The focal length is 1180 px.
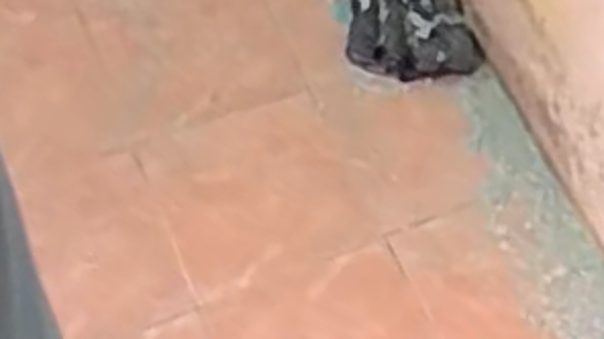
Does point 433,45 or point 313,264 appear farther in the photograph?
point 433,45

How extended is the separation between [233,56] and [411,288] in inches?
19.37

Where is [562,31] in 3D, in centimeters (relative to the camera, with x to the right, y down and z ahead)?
(36.8, -19.5, 164.1)

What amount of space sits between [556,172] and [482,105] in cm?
17.0

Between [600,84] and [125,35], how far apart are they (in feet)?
2.55

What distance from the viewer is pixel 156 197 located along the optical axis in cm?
178.5

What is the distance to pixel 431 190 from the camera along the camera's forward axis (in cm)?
181.1

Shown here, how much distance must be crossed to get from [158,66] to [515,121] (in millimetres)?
578

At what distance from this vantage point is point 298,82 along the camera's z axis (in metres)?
1.90

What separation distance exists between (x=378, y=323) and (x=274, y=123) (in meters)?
0.37

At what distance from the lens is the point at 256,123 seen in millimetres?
1865

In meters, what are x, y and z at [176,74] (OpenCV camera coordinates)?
(-0.200, -0.152, 1.906)

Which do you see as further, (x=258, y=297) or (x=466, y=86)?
(x=466, y=86)

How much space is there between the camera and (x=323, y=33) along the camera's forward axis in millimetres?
1960

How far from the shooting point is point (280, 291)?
1.72 meters

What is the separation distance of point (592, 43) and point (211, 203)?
2.017ft

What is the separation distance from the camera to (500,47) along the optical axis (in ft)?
6.01

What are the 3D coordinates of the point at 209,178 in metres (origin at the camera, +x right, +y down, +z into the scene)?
(-0.141, 0.014, 1.815)

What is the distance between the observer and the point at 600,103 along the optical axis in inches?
63.25

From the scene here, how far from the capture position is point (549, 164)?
1.79m
